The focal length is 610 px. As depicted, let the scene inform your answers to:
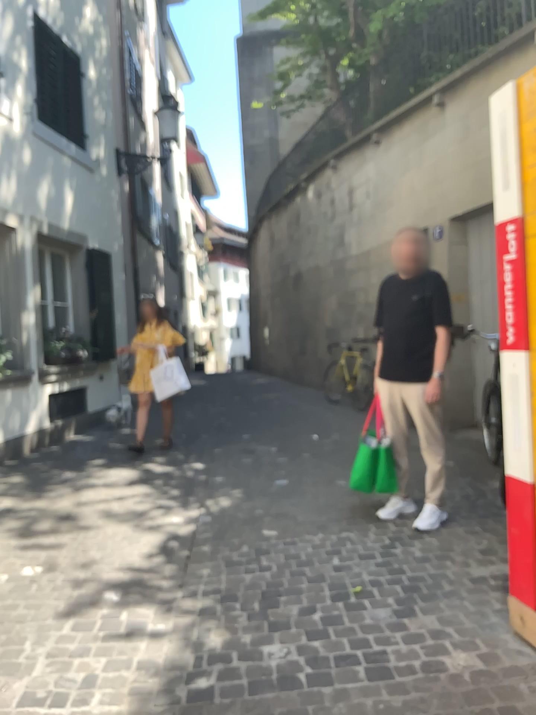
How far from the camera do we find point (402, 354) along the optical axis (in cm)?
375

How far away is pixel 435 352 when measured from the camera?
3.75m

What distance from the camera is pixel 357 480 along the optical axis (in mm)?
4082

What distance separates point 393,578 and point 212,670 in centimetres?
109

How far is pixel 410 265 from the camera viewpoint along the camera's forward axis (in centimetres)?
379

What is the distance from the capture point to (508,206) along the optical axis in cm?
226

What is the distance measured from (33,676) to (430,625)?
5.24ft

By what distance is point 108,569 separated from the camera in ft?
11.0

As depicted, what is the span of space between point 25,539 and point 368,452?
90.9 inches

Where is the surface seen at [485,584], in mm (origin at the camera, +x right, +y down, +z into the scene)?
(1031, 1086, 2881)

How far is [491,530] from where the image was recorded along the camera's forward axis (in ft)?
11.8

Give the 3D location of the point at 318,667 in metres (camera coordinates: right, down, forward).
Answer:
(0.19, 1.19, 2.31)

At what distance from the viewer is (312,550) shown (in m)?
3.47

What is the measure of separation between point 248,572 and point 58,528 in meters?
1.56

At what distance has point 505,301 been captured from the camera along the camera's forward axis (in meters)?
2.32

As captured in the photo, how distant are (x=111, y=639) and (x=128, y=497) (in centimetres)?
228

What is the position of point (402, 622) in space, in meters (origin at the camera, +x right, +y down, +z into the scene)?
(0.57, 1.14, 2.59)
